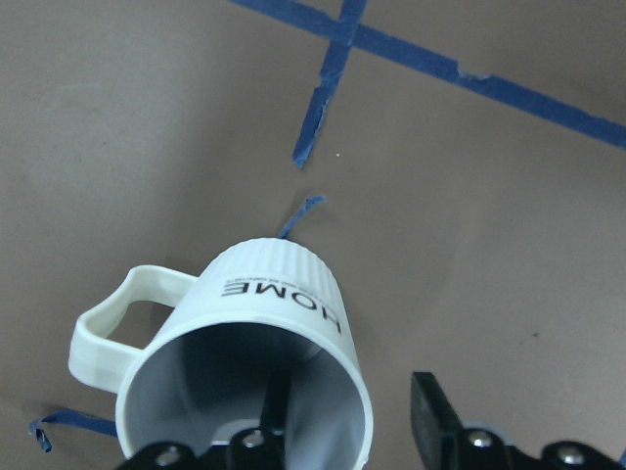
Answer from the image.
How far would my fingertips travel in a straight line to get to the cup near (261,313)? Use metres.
Estimated at 0.048 m.
